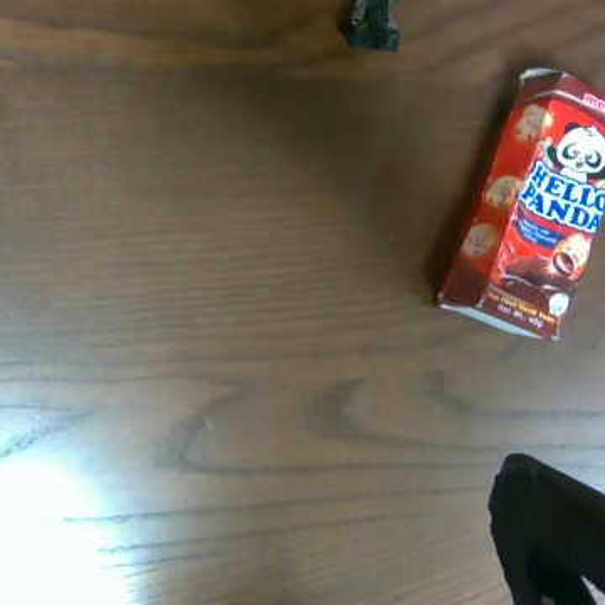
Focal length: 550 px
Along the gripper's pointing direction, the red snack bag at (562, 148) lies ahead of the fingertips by 24.4 cm.
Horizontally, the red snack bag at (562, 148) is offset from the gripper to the right.
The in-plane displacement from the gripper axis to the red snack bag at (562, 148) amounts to 19.0 cm right and 2.2 cm up.
